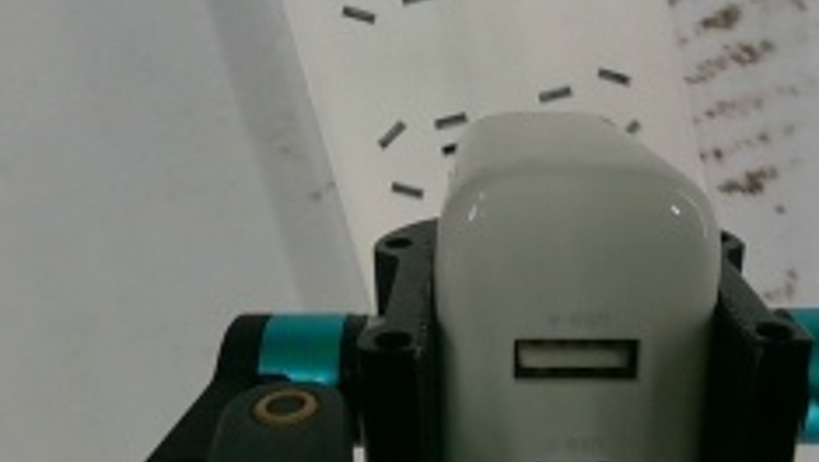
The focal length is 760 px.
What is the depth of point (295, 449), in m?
0.07
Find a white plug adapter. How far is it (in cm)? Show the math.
Pixel: (579, 232)
Edges: (442, 351), (705, 351)
Apparent size = 705 - 442 = 263 px
Real size: about 2.9 cm
Depth = focal length * real size / apparent size = 760 * 2.9 / 263 = 8.4 cm
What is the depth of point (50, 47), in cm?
20.1
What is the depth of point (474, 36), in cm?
17.5
